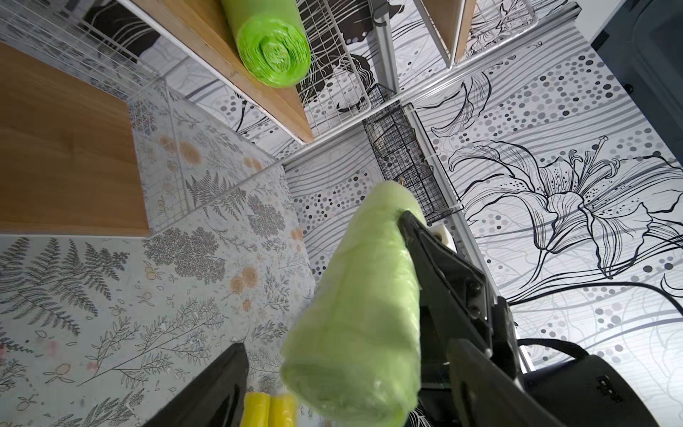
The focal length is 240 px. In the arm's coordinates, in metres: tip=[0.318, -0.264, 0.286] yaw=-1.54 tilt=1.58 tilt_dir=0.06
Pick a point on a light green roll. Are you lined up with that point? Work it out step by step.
Light green roll: at (266, 27)
Going straight down, the gripper lands at: (289, 370)
Gap right in the image ≈ -0.129 m
Gap up in the image ≈ 0.107 m
Image right, in the arm's axes = (cos(yaw), sin(yaw)) = (cos(-1.54), sin(-1.54)) = (0.031, -1.000)
Image up, in the arm's axes = (-sin(yaw), cos(yaw)) = (1.000, 0.031)
Move = gap right × image right + gap up × image up = -0.129 × (0.031, -1.000) + 0.107 × (1.000, 0.031) = (0.103, 0.132) m
Target = tip + move = (0.318, -0.264) + (0.103, 0.132) = (0.421, -0.132) m
Distance to move = √(0.103² + 0.132²) = 0.167 m
Lined up (within 0.02 m)? 0.167 ≥ 0.02, so no
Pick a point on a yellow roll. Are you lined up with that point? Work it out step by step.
Yellow roll: at (257, 401)
Going straight down, the gripper lands at: (289, 370)
Gap right in the image ≈ 0.189 m (as if seen from straight overhead; perspective puts the point's pixel left of the landing spot)
Gap up in the image ≈ 0.128 m (as if seen from straight overhead; perspective puts the point's pixel below the landing spot)
Image right, in the arm's axes = (cos(yaw), sin(yaw)) = (cos(-1.54), sin(-1.54)) = (0.031, -1.000)
Image up, in the arm's axes = (-sin(yaw), cos(yaw)) = (1.000, 0.031)
Move = gap right × image right + gap up × image up = 0.189 × (0.031, -1.000) + 0.128 × (1.000, 0.031) = (0.134, -0.185) m
Target = tip + move = (0.318, -0.264) + (0.134, -0.185) = (0.452, -0.449) m
Distance to move = √(0.134² + (-0.185)²) = 0.228 m
Lined up (within 0.02 m)? 0.228 ≥ 0.02, so no
